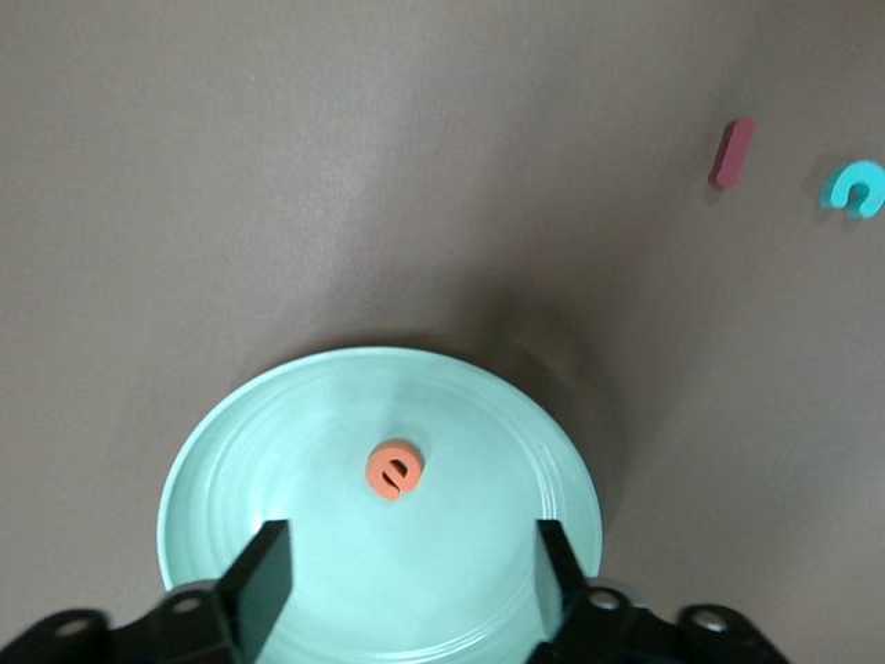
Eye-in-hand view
Up/down to aim the jaws at the green plate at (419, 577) (camera frame)	down
